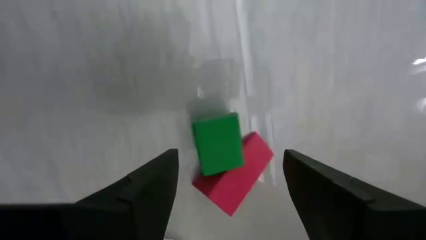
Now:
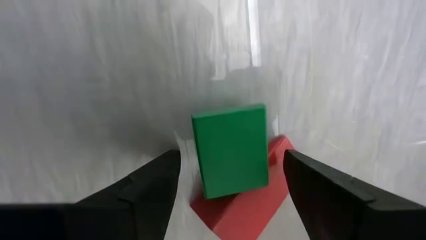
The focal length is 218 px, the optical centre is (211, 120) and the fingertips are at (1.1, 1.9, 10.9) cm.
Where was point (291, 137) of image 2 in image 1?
[259, 133]
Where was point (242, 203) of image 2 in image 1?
[229, 178]
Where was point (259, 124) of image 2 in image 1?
[233, 125]
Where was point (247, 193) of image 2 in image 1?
[232, 170]
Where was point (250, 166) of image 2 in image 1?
[230, 151]
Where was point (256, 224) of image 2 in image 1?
[238, 190]
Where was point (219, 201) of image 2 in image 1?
[212, 177]
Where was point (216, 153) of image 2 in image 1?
[208, 143]
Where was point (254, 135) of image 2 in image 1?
[231, 131]
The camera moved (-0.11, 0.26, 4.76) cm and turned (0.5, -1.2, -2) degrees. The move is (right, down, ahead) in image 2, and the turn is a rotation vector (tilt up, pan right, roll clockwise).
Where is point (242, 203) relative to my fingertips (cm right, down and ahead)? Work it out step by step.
Match in image 1: (229, 178)
Lens distortion: small
Without the rotation = (229, 178) rotated by (-0.5, 1.2, 2) degrees = (232, 181)
Parallax in y = 181 − 203 = -22 px
Pixels from centre = 181 − 120 = 61 px
Depth = (focal length × move down − pixels from centre × move ahead) / parallax = (218 × 0.26 − 61 × 4.76) / (-22) = (56.68 − 290.36) / (-22) = -233.68 / (-22) = 10.6 cm
Right of the camera = (x − centre x) × depth / focal length = (242 − 211) × 10.6 / 218 = 1.5 cm
Down from the camera = (y − centre y) × depth / focal length = (203 − 120) × 10.6 / 218 = 4.0 cm
From the fingertips = (right, down, depth) − fingertips = (1.5, 4.0, 10.6) − (1.1, 1.9, 10.9) = (0.4, 2.1, -0.3) cm
Is that point where the fingertips would close? no
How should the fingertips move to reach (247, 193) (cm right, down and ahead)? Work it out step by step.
Match in image 1: (232, 170)
Lens distortion: small
Without the rotation = (232, 170) rotated by (-0.5, 1.2, 2) degrees = (235, 173)
Parallax in y = 173 − 193 = -20 px
Pixels from centre = 173 − 120 = 53 px
Depth = (focal length × move down − pixels from centre × move ahead) / parallax = (218 × 0.26 − 53 × 4.76) / (-20) = (56.68 − 252.28) / (-20) = -195.6 / (-20) = 9.8 cm
Right of the camera = (x − centre x) × depth / focal length = (247 − 211) × 9.8 / 218 = 1.6 cm
Down from the camera = (y − centre y) × depth / focal length = (193 − 120) × 9.8 / 218 = 3.3 cm
From the fingertips = (right, down, depth) − fingertips = (1.6, 3.3, 9.8) − (1.1, 1.9, 10.9) = (0.5, 1.4, -1.1) cm
Is that point where the fingertips would close? yes
